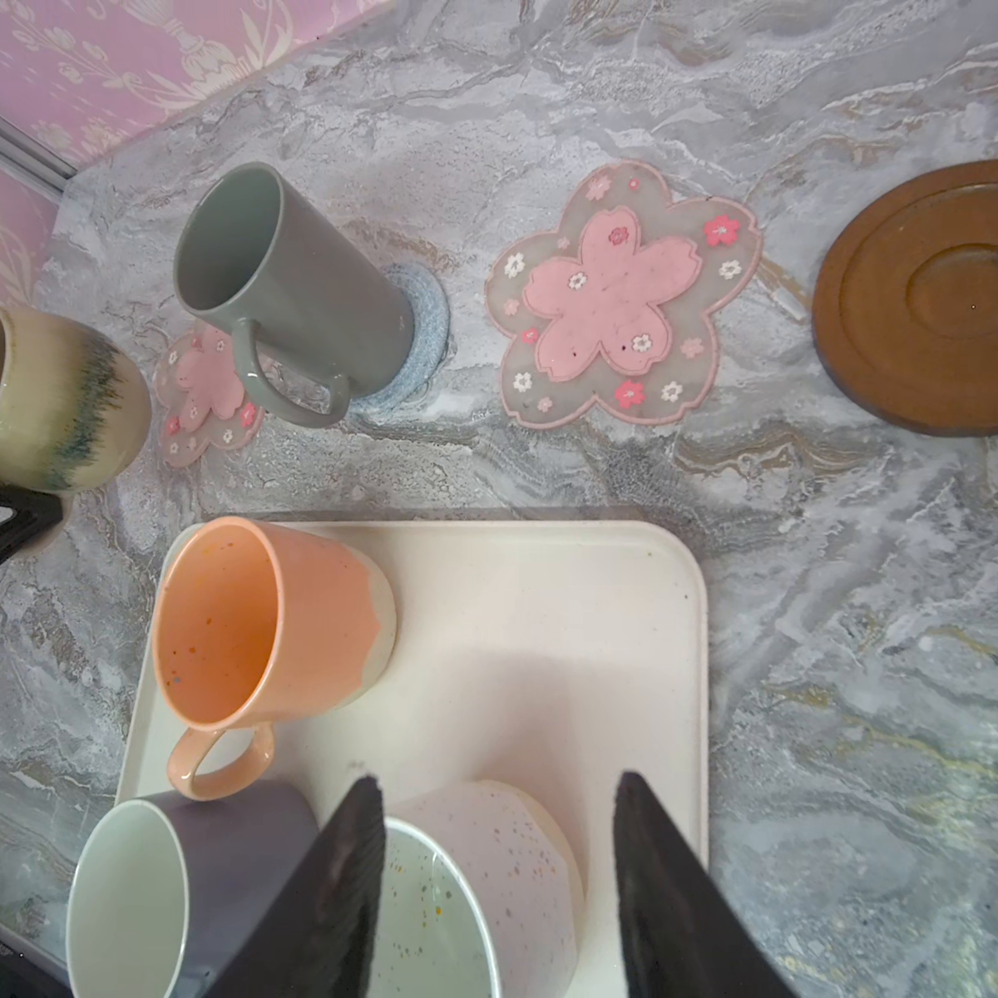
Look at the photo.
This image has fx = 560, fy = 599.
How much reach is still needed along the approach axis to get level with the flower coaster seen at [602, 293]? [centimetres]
Approx. 26.3 centimetres.
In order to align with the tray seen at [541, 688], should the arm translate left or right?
Right.
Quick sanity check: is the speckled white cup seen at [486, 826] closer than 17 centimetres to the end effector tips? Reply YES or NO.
YES.
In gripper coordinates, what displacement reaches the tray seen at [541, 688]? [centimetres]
Right: 2.6 centimetres, down: 12.0 centimetres and forward: 14.4 centimetres.
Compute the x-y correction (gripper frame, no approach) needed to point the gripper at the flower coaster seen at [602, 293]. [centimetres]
Right: 6.5 centimetres and up: 3.7 centimetres.
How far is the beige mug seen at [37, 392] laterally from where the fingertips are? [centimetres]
Left: 24.3 centimetres.
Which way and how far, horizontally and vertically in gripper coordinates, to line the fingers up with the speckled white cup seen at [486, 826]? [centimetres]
Left: 0.1 centimetres and down: 11.1 centimetres.
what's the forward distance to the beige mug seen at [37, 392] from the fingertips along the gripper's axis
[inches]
Approx. 9.1 inches.
